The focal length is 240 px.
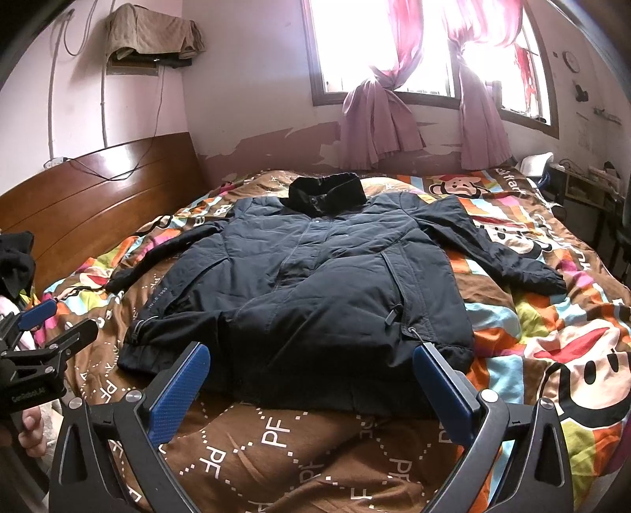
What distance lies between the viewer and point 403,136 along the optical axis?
1.105 meters

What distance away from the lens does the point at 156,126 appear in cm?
101.7

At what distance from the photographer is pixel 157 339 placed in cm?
26.0

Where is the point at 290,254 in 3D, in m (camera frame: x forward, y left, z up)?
(0.448, 0.040, 0.038)

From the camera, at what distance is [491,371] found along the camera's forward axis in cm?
24.7

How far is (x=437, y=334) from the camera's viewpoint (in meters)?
0.229

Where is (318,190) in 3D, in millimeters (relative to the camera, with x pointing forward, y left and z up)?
(714, -17, 261)

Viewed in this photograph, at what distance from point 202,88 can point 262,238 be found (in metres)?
1.481

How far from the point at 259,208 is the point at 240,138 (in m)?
1.031

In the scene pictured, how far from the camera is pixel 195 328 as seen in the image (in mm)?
270

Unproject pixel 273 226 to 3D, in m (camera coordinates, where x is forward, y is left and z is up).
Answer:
(0.574, 0.094, 0.117)

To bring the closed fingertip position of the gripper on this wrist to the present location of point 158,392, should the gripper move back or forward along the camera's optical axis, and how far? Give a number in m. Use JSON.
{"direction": "back", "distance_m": 0.063}

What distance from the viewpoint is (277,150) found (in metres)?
1.352

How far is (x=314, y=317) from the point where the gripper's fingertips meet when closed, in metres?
0.122

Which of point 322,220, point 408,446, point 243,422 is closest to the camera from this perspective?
point 408,446

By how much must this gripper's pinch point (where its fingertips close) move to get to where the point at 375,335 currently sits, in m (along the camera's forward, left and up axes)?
(0.096, -0.060, -0.022)

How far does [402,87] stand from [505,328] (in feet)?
4.686

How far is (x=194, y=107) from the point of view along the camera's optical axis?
48.40 inches

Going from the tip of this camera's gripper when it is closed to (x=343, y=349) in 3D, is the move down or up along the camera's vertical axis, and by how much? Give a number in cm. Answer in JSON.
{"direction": "down", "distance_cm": 3.4}

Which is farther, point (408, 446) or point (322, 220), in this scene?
point (322, 220)

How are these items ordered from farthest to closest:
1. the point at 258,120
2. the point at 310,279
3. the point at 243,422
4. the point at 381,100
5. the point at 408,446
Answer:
the point at 258,120
the point at 381,100
the point at 310,279
the point at 243,422
the point at 408,446

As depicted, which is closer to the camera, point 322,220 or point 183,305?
point 183,305

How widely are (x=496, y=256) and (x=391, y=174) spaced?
97.7cm

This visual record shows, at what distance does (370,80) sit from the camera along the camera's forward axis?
1003 mm

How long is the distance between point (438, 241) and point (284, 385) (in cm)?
38.4

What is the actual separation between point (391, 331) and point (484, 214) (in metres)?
0.801
